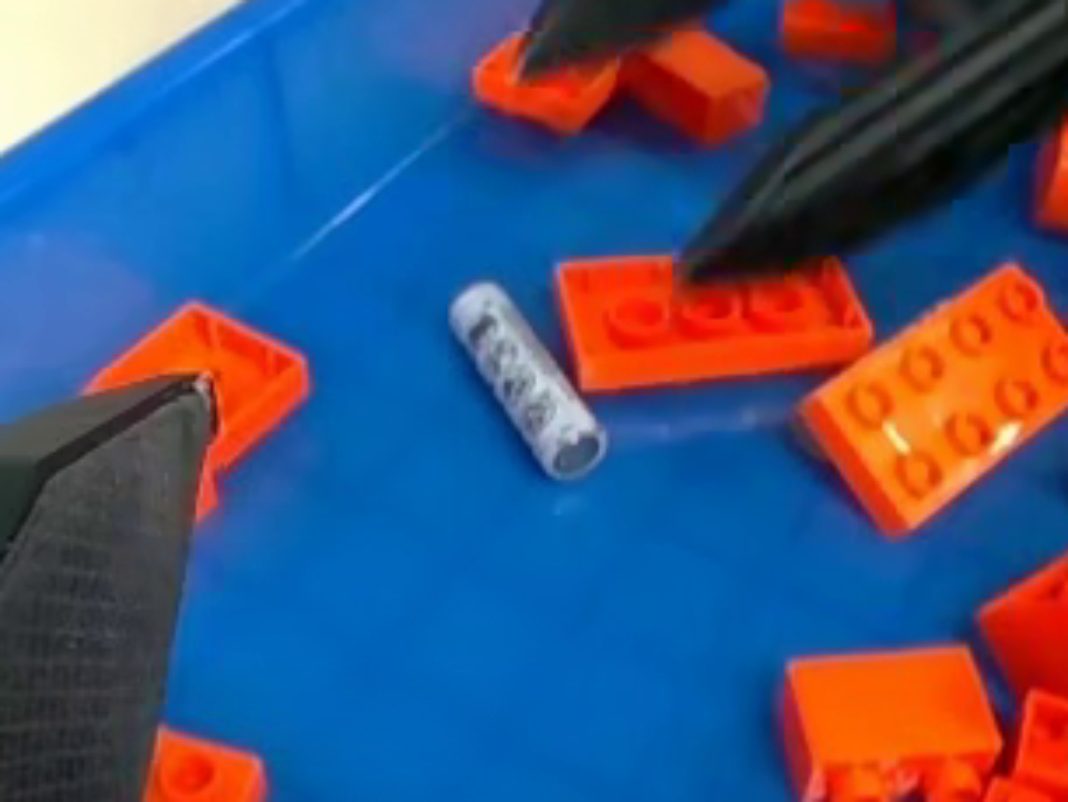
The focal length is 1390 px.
how long the orange brick at [884, 730] is?

3.2 cm

Can I get the width of the orange brick at [884, 730]?

2.2 cm

How far away from the viewer does the orange brick at [884, 730] sit?

21.1 cm

